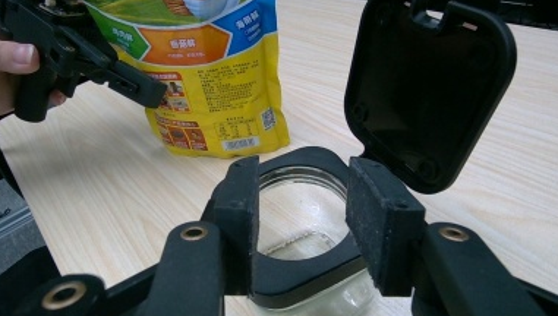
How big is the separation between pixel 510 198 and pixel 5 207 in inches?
59.16

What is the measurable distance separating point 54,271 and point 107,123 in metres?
0.181

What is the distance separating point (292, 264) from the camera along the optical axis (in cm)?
13.3

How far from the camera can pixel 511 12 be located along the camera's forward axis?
1.715 m

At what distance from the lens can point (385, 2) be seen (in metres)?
0.136

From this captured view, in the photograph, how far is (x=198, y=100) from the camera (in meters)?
0.267

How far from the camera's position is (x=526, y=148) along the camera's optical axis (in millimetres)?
278

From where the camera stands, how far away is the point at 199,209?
265 millimetres

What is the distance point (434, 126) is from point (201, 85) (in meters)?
0.186

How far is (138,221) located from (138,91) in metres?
0.107

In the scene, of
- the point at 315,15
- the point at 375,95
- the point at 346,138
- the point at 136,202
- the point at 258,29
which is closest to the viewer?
the point at 375,95

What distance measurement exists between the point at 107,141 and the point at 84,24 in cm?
13.4

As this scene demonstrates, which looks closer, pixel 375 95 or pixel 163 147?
pixel 375 95

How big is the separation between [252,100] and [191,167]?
93 mm

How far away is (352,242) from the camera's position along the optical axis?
0.137m

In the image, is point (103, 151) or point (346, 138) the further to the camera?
point (103, 151)

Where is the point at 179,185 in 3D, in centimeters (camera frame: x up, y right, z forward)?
(-2.5, -9.1, 29.0)

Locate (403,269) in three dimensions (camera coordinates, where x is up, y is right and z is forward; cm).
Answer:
(-2.7, 3.0, 7.7)

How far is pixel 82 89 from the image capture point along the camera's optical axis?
453 mm

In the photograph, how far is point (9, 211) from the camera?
1.137 meters

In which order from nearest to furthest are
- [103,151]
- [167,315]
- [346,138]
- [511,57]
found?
[167,315]
[511,57]
[346,138]
[103,151]

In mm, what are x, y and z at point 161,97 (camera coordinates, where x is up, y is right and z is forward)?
(51, -98, 266)

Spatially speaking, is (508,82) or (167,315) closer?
(167,315)
